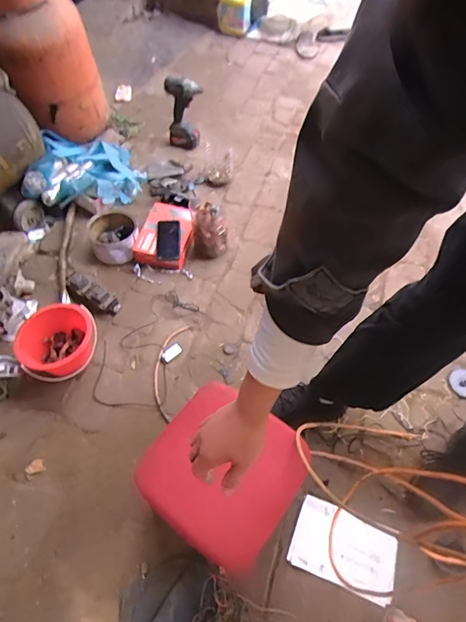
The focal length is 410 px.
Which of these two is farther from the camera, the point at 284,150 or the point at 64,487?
the point at 284,150

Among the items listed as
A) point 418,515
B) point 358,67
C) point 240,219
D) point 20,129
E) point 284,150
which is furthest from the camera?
point 284,150

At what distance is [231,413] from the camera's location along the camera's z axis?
48.3 centimetres

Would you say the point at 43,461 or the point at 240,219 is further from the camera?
the point at 240,219

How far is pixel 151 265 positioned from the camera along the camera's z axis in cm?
119.2

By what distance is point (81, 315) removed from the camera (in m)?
1.005

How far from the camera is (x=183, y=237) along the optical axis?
123.5cm

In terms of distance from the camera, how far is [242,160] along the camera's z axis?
1520mm

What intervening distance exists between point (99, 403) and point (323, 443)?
538 millimetres

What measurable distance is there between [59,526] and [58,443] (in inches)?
6.77

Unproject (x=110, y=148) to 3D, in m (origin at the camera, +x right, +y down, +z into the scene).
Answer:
(-0.412, -0.545, 1.359)

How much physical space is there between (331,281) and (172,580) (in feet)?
2.453

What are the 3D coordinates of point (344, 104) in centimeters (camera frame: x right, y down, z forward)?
(7.3, -13.5, 26.4)

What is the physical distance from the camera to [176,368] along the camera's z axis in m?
1.032

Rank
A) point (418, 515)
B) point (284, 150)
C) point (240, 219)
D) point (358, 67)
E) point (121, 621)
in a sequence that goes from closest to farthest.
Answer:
point (358, 67) → point (121, 621) → point (418, 515) → point (240, 219) → point (284, 150)

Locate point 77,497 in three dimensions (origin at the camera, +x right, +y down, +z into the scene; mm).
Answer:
(-334, 401, 876)

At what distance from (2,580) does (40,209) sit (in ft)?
3.107

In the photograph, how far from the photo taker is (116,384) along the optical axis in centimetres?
101.0

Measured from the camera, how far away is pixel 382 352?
0.888 m

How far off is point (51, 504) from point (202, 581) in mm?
354

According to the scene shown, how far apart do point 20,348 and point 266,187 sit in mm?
971

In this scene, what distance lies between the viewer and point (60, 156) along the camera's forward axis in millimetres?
1252
